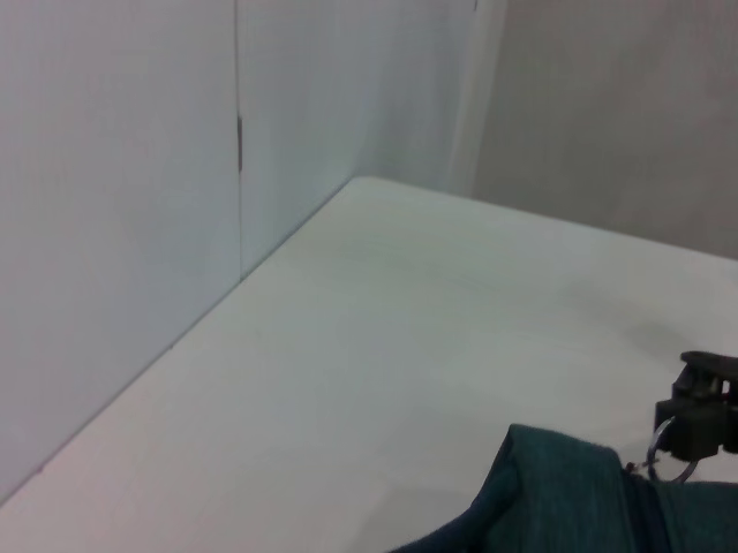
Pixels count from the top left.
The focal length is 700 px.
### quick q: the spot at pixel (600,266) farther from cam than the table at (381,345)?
Yes

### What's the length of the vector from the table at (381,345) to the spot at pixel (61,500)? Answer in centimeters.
Approximately 24.4 centimeters

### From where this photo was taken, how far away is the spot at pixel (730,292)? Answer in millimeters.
Approximately 656 millimeters

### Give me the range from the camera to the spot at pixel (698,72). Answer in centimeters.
Approximately 130.4 centimeters

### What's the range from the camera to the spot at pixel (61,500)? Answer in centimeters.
Approximately 39.5 centimeters

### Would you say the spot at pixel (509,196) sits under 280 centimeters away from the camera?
Yes

